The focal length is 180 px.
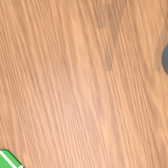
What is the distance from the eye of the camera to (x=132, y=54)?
204 millimetres

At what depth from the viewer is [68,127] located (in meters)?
0.22

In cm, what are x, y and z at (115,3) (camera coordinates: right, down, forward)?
(3.5, -8.8, 20.4)

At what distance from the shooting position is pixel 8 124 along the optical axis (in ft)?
0.75

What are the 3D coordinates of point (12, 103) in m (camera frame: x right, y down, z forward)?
(-0.082, 0.023, 0.227)

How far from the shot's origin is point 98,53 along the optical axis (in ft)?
0.69

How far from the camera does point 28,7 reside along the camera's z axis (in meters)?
0.22

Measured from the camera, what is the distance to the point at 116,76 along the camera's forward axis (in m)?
0.21

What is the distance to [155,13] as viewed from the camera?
19.9 cm

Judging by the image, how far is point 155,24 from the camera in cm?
19.9

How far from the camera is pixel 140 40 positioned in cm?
20.2

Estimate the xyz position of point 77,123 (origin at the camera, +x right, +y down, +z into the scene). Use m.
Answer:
(-0.007, 0.046, 0.218)

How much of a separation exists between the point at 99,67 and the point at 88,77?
0.055 ft
